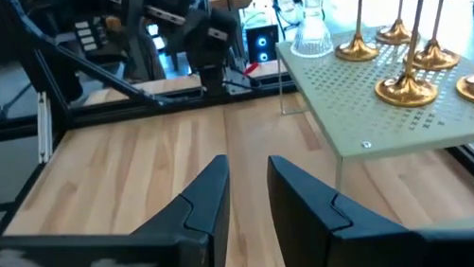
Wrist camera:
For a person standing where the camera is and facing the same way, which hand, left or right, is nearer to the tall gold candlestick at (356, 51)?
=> Right.
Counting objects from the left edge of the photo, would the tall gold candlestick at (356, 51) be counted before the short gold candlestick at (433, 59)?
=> Yes.
